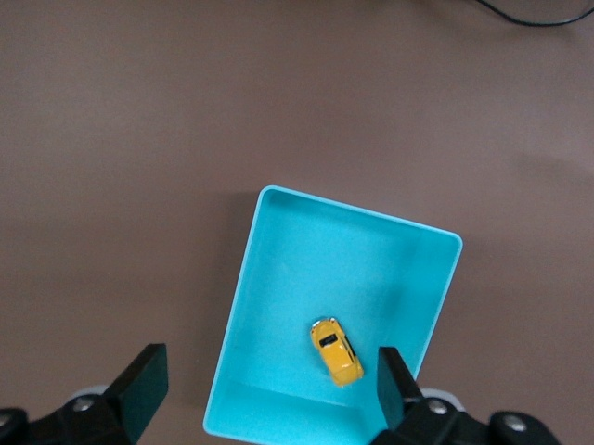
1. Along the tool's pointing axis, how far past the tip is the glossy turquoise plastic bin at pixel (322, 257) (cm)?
34.9 cm
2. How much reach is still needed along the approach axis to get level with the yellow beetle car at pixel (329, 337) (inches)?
12.8 in
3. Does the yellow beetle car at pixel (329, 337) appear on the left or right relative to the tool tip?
Right
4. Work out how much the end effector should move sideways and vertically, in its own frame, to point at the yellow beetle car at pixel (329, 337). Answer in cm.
5.6 cm to the right / 13.9 cm down
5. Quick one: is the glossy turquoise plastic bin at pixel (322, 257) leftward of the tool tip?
No
